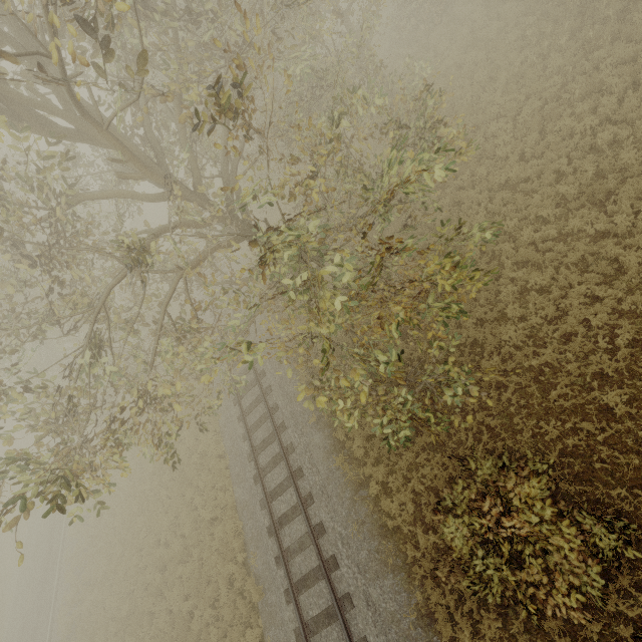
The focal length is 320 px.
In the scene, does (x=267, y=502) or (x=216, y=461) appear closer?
(x=267, y=502)

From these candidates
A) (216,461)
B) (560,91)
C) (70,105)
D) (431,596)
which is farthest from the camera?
(216,461)

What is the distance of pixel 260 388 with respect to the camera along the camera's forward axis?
15.4m

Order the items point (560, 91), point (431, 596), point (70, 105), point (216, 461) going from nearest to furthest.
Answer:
1. point (70, 105)
2. point (431, 596)
3. point (560, 91)
4. point (216, 461)

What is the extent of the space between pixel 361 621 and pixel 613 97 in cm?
1829

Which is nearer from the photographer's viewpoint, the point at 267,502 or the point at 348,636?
the point at 348,636

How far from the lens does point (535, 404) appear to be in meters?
9.30

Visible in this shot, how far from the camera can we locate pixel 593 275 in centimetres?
930

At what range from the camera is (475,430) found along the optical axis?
984 centimetres

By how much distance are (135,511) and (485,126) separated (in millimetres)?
26839

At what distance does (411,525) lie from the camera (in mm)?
10086

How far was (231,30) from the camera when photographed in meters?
7.57

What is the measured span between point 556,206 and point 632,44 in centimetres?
645

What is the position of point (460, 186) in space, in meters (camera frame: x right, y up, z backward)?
(5.93, 5.72, -13.61)

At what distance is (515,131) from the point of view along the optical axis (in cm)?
1294

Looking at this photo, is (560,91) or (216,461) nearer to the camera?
(560,91)

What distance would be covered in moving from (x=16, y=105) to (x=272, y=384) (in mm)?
12123

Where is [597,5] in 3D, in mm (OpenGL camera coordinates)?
(10546, 12039, -12250)

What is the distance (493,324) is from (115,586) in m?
23.4

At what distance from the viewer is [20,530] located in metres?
28.9

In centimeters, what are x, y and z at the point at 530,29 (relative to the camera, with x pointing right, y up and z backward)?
(900, 1254, -1381)

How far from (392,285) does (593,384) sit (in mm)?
6813

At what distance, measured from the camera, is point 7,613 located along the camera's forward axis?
2447 centimetres
